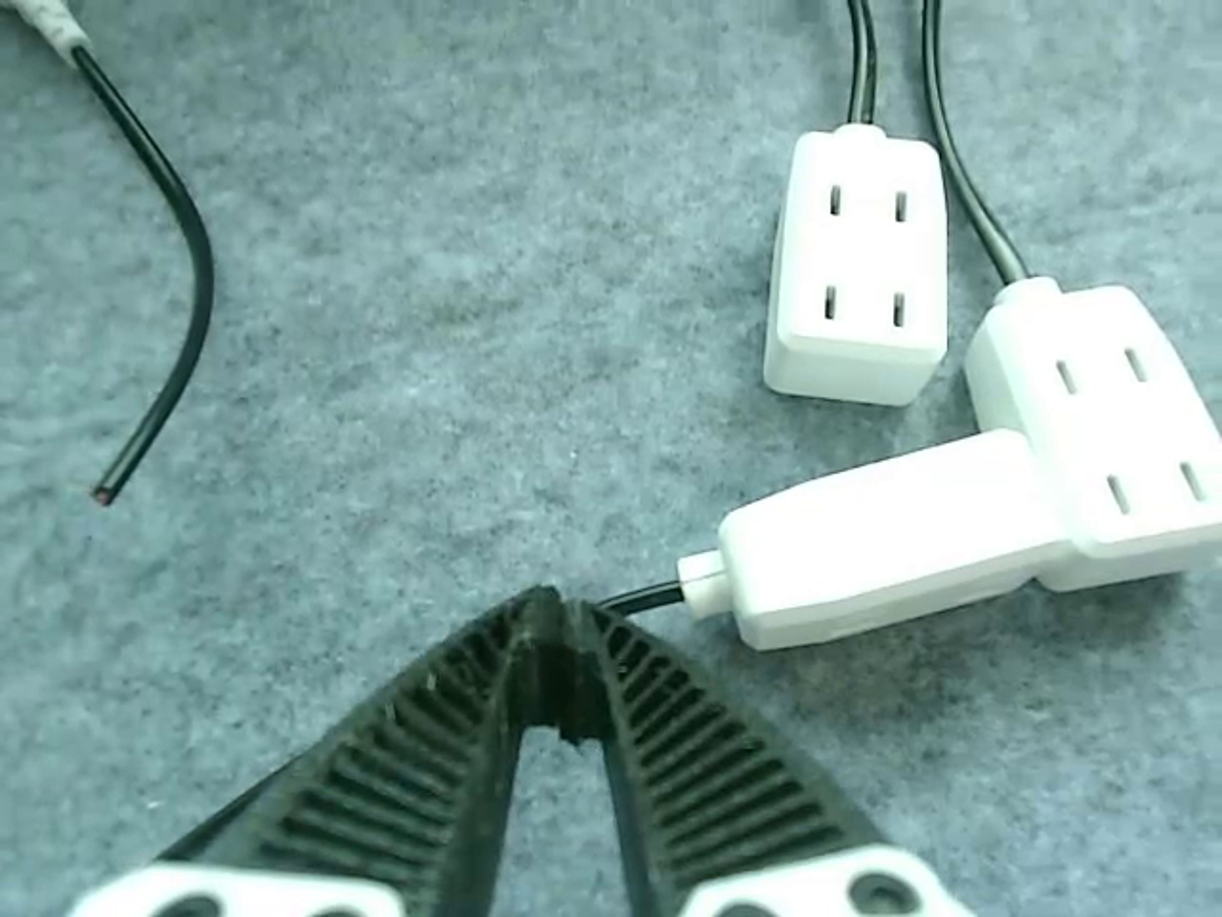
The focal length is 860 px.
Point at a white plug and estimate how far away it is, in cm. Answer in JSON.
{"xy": [860, 258], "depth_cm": 15.4}
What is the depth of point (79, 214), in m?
0.190
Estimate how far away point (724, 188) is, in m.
0.185
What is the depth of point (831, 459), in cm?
16.1
